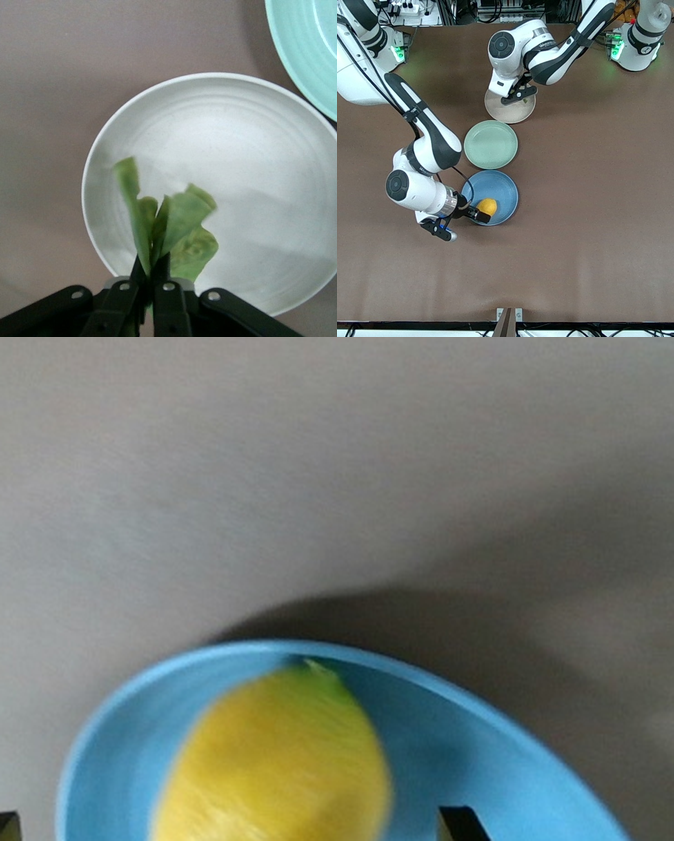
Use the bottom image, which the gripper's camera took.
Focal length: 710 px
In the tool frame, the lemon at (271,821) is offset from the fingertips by 1 centimeter to the right, 1 centimeter down and 1 centimeter forward.
